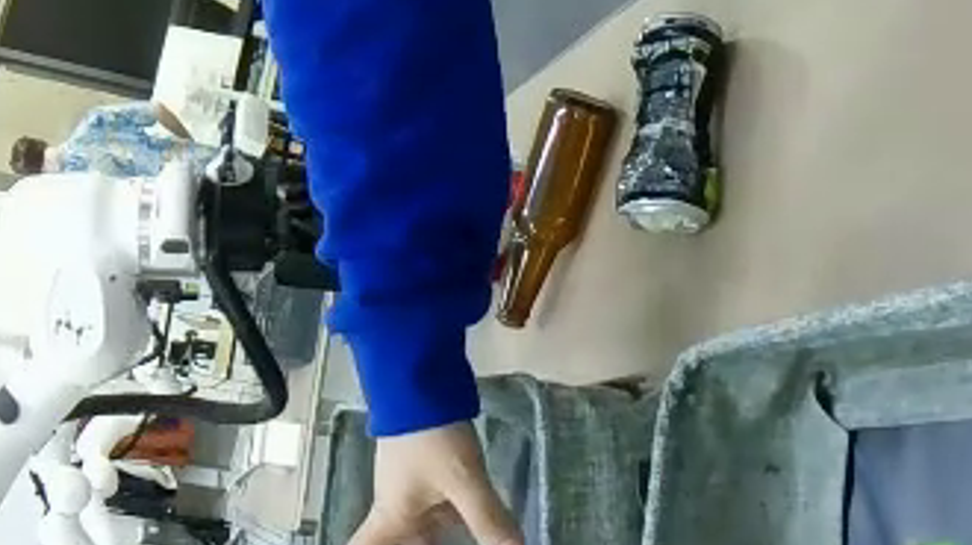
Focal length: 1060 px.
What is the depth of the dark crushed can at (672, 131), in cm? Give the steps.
True span: about 13.5 cm
Edge pixels: (666, 230), (680, 16)
Span in the image = sqrt((680 - 666)^2 + (230 - 16)^2) = 214 px
Depth = focal length * true span / span in the image = 1060 * 13.5 / 214 = 66.9 cm
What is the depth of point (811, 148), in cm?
57.2
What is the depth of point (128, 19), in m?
5.073
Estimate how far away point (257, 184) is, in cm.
82.6
